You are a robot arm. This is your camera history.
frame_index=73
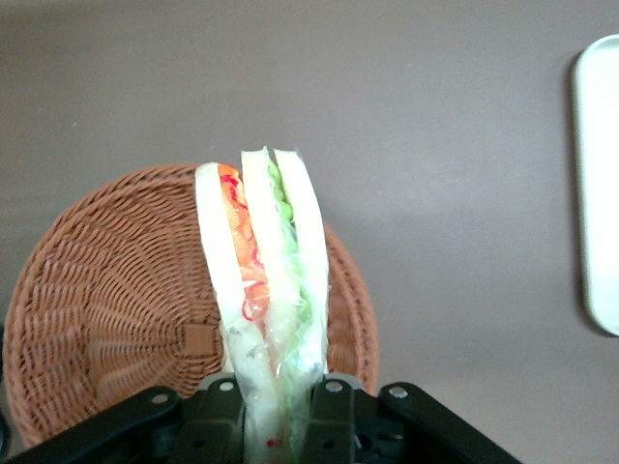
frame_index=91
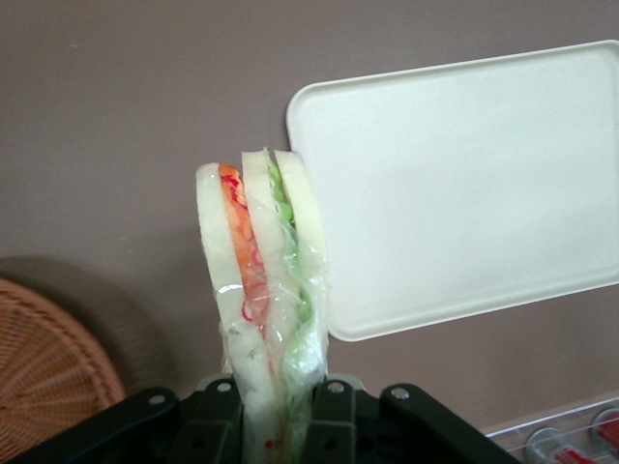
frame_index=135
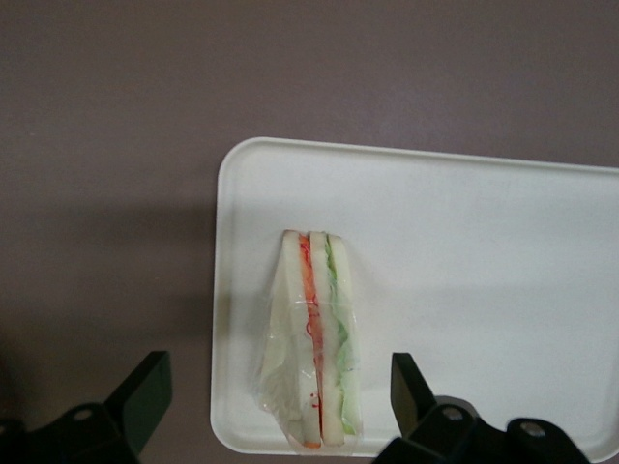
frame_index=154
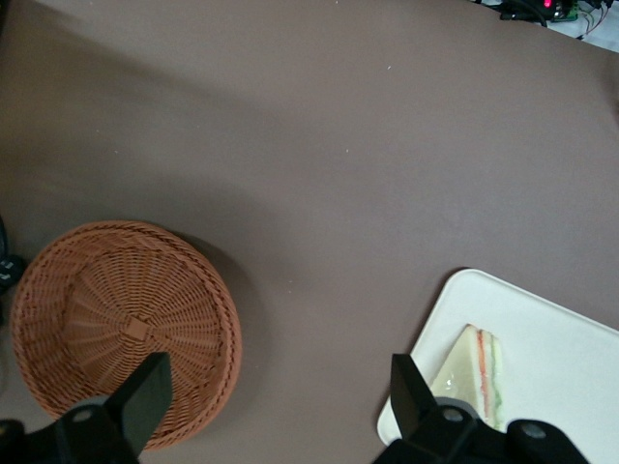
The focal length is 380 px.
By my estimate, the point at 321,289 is 0.493 metres from the camera.
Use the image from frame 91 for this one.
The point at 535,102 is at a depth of 0.400 metres.
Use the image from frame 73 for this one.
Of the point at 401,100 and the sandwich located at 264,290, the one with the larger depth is the point at 401,100.
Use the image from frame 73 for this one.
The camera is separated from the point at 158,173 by 0.289 metres.
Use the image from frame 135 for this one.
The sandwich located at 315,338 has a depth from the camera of 0.247 metres.
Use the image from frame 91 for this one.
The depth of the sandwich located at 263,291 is 0.135 metres.
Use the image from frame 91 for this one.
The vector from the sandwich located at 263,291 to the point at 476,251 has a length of 0.340 metres.
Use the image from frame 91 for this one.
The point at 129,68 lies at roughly 0.353 metres from the camera.
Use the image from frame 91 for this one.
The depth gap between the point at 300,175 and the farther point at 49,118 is 0.180 metres.
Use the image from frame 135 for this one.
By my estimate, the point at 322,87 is 0.286 metres from the camera.
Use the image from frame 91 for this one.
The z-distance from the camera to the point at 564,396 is 0.447 metres.
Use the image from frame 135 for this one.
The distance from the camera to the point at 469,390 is 0.335 metres.
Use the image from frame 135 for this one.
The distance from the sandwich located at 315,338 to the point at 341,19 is 0.233 metres.
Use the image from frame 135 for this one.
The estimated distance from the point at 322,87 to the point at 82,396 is 0.326 metres.
